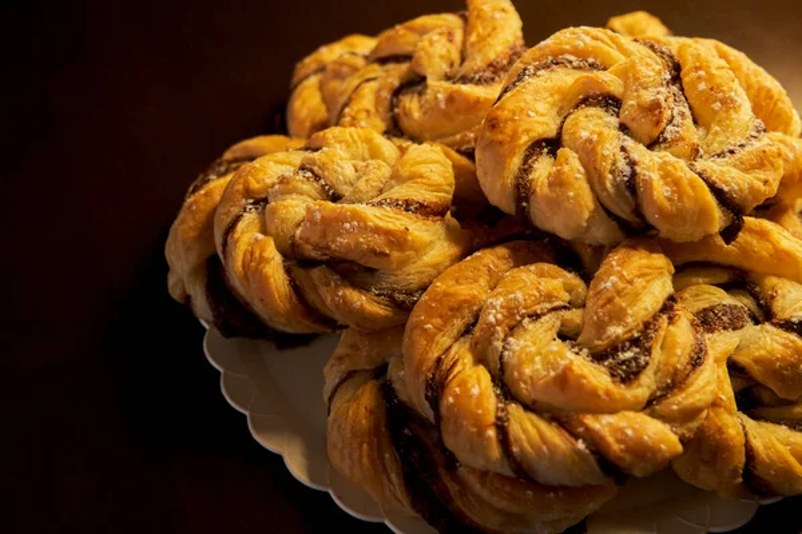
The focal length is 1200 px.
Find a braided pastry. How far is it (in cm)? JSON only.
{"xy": [340, 231], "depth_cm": 40.0}
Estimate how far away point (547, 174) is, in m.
0.393
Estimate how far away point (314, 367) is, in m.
0.463
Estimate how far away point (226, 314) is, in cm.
45.5
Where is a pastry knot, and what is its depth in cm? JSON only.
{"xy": [558, 366], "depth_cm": 35.8}
